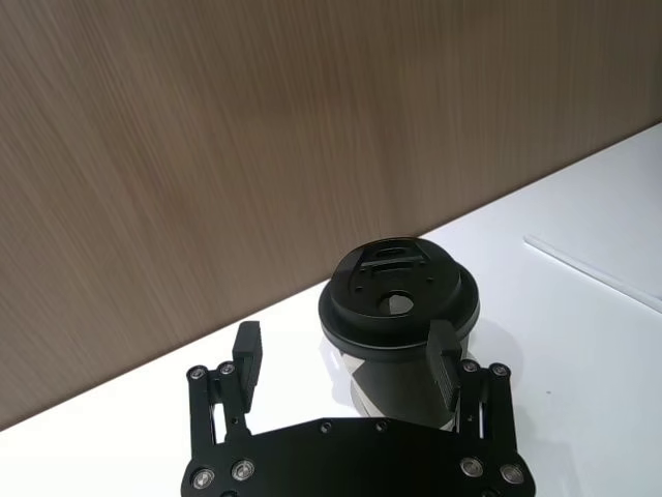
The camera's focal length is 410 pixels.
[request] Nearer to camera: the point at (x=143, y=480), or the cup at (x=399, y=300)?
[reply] The cup at (x=399, y=300)
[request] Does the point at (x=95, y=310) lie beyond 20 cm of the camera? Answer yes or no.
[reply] Yes
